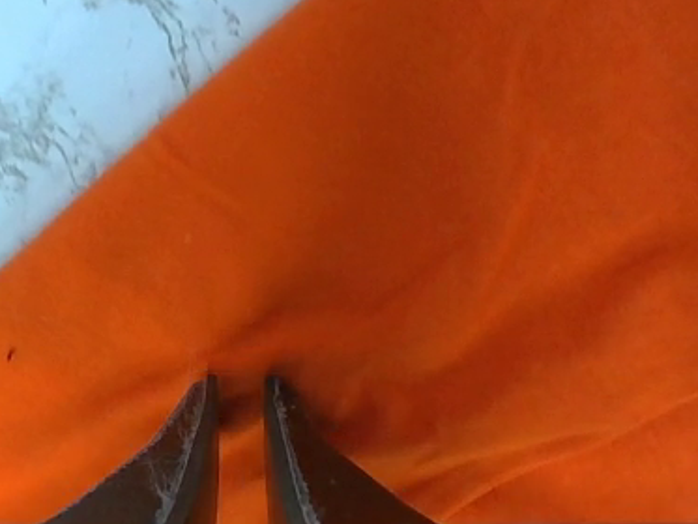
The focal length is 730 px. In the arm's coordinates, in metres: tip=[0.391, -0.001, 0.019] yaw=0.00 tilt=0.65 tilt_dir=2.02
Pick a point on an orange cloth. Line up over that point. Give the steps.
Orange cloth: pixel (517, 195)
Spot straight below the gripper: (244, 395)
Offset right in the image ≈ 0.049 m
Offset up in the image ≈ 0.043 m
Image right, in the arm's axes = (cos(yaw), sin(yaw)) = (cos(0.00), sin(0.00)) = (1.000, 0.000)
Image up, in the arm's axes = (-sin(yaw), cos(yaw)) = (0.000, 1.000)
Move = offset right * image right + offset up * image up = 0.049 * (1.000, 0.000) + 0.043 * (0.000, 1.000) = (0.049, 0.043) m
Goal = tip + move = (0.391, -0.001) + (0.049, 0.043) = (0.440, 0.042) m
Distance to move = sqrt(0.049^2 + 0.043^2) = 0.065 m
Already lined up (within 0.02 m)? 0.065 >= 0.02, so no
